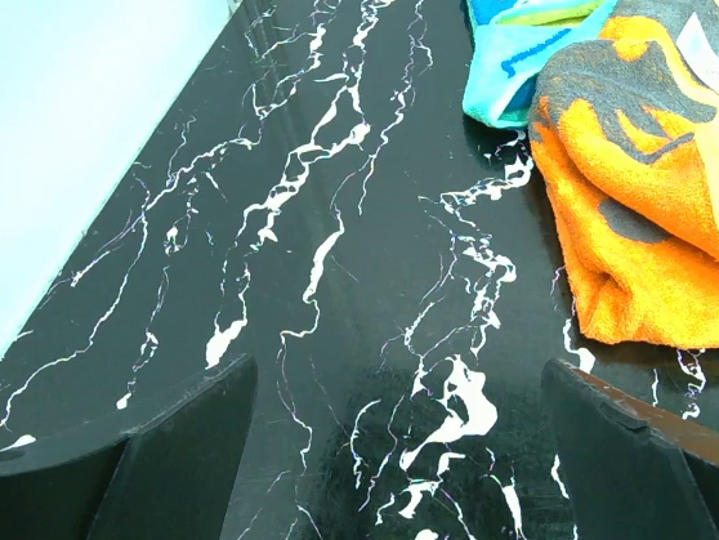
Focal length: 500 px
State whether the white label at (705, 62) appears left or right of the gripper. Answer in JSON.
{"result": "right"}
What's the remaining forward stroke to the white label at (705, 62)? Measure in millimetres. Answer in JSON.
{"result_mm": 243}
